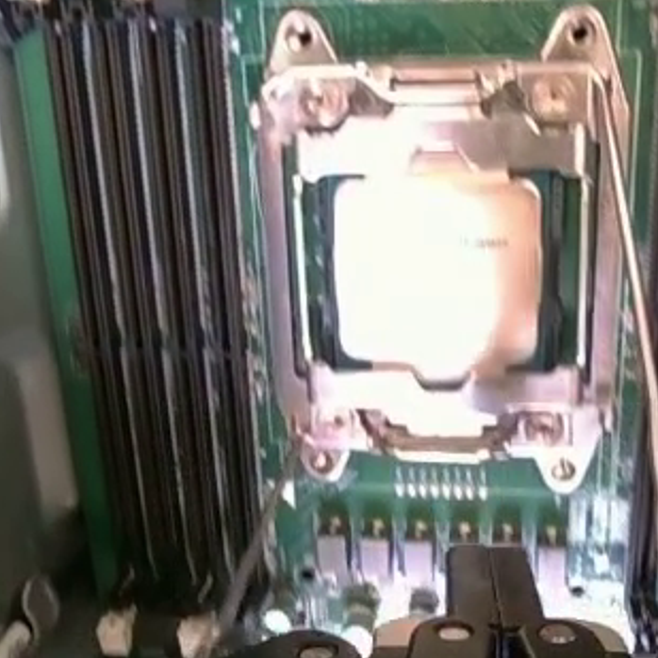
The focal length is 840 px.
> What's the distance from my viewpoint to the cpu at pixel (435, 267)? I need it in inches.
6.8 inches.
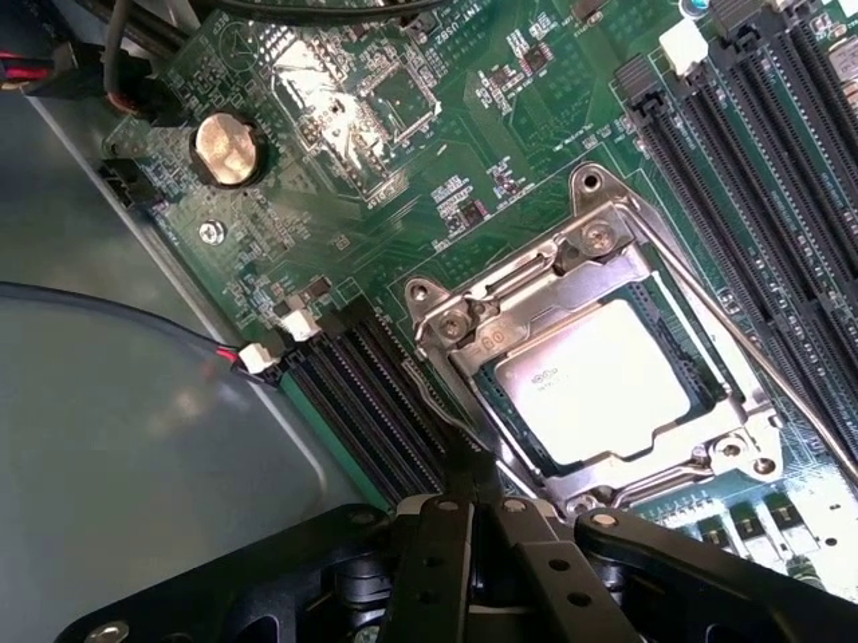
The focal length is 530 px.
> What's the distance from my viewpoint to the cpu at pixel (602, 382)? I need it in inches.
5.7 inches.
